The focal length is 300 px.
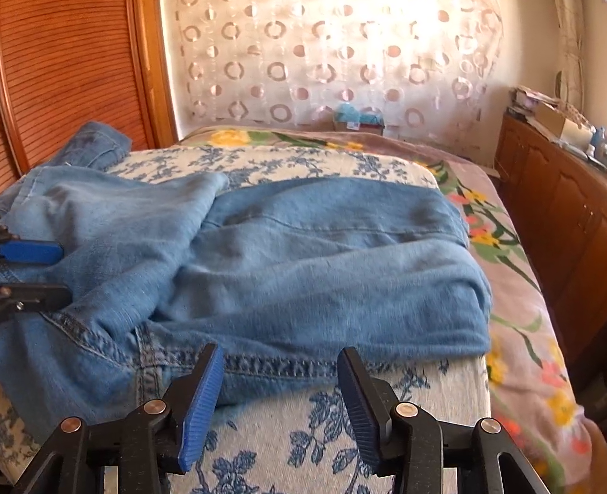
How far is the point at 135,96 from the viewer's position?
1080 mm

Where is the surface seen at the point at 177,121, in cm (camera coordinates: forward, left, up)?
(216.4, 102.9, 107.6)

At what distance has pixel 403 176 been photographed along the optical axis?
357 millimetres

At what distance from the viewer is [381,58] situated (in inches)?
63.67

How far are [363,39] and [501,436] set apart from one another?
2.10 metres

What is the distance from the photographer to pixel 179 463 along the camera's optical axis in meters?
0.05

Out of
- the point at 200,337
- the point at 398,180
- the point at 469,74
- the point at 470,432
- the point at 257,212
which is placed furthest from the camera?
the point at 469,74

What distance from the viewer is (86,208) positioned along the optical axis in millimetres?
223

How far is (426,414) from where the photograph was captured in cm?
7.1

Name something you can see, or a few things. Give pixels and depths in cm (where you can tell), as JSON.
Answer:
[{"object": "wooden wall panel", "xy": [49, 54]}, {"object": "bright floral blanket", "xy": [503, 265], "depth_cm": 64.6}, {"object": "blue-flowered cover", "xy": [312, 476], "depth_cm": 10.7}]

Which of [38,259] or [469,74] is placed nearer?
[38,259]

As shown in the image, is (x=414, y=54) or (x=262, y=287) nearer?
(x=262, y=287)

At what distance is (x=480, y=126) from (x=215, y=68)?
75.88 inches

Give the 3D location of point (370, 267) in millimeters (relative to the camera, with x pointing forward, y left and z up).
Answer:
(195, -45, -13)

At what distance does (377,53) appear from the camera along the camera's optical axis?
1.60 m

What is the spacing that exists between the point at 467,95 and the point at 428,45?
16.13 inches

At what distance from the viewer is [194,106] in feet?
6.74

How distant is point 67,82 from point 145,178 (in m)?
0.88
